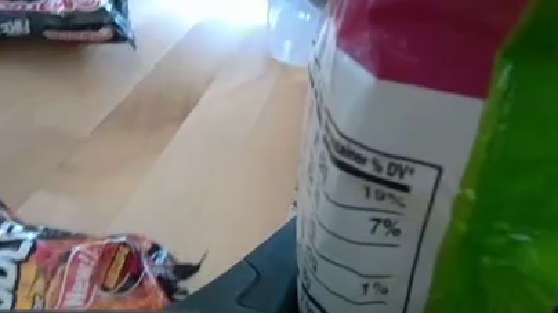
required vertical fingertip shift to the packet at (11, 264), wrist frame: Down: 4.7 centimetres.
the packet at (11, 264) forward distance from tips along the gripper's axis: 4.7 centimetres.
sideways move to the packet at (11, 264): Left: 13.8 centimetres.
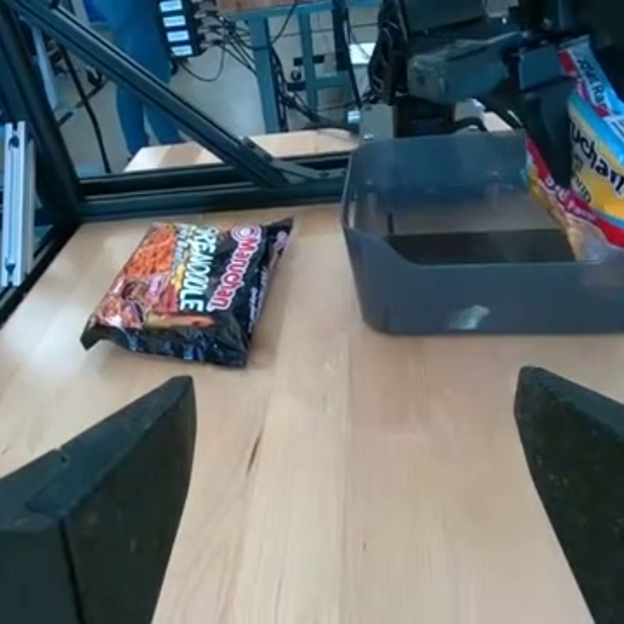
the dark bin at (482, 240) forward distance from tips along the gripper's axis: 33.4 centimetres.
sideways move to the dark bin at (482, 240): Right: 13.7 centimetres.
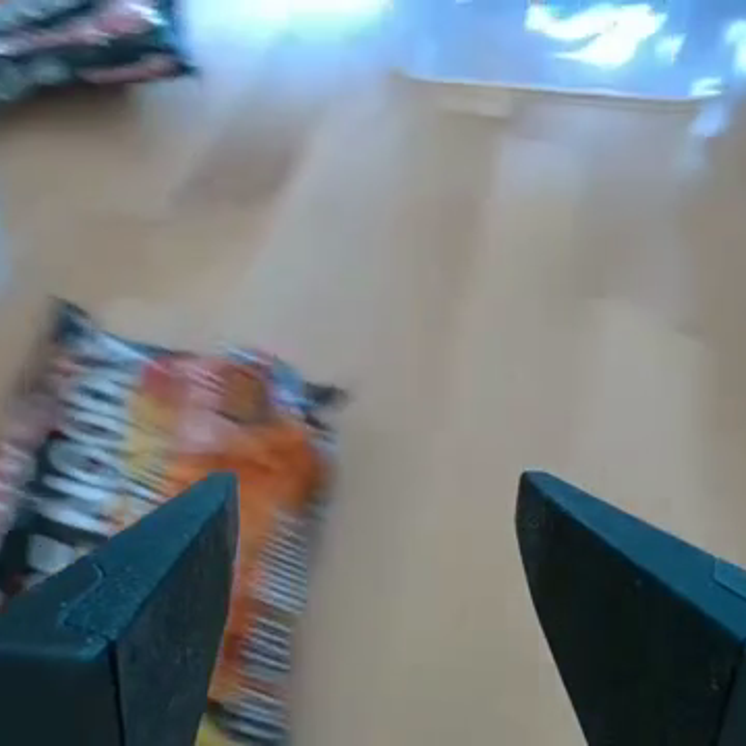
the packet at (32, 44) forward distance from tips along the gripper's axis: 26.6 centimetres.
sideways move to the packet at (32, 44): Left: 14.9 centimetres.
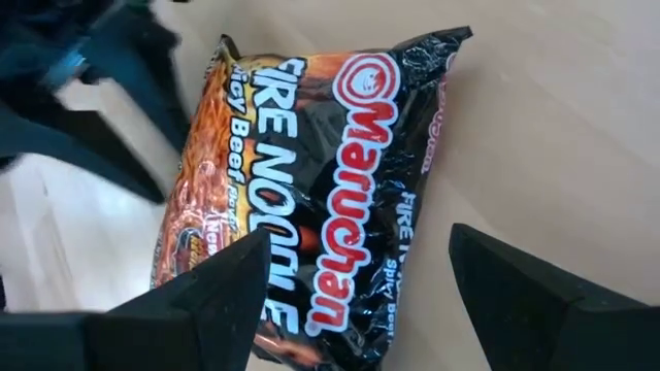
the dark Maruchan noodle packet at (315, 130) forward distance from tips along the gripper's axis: 1.9 centimetres.
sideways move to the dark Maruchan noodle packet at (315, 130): Left: 1.5 centimetres.
